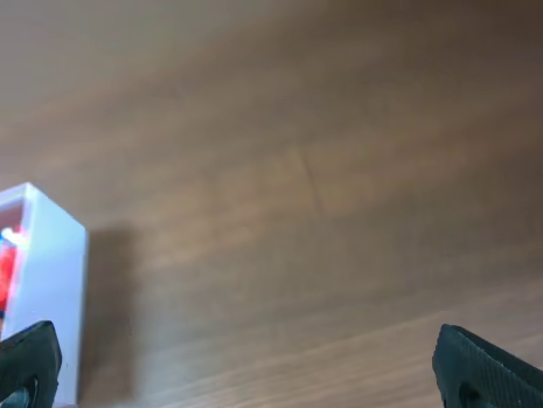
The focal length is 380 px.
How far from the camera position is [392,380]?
0.283 meters

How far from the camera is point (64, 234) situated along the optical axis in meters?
0.382

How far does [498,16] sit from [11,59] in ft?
2.198

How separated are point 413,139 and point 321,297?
0.192 m

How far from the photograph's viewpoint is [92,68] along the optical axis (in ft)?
1.934

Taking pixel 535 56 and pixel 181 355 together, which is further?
pixel 535 56

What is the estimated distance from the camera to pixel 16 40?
0.524 m

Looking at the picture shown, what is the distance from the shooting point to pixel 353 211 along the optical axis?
367 millimetres

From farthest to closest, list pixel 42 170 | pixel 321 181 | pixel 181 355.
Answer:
1. pixel 42 170
2. pixel 321 181
3. pixel 181 355

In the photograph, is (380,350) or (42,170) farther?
(42,170)

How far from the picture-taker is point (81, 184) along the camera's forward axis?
47.6cm

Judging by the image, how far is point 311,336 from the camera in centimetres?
31.3

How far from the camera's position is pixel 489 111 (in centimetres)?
39.6

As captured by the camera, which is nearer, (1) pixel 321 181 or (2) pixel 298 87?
(1) pixel 321 181

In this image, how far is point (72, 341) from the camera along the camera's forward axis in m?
0.344

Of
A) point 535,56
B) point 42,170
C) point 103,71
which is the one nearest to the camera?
point 535,56

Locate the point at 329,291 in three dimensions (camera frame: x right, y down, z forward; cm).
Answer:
(5.0, 7.5, 32.9)

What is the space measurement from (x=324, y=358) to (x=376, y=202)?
5.94 inches

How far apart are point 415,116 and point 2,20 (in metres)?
0.557

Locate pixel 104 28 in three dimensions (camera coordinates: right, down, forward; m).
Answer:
(-0.249, -0.261, 0.546)

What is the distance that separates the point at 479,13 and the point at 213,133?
36.4cm

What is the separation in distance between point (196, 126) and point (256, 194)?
0.145 meters

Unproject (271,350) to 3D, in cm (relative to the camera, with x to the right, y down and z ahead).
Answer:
(0.0, 12.0, 31.3)
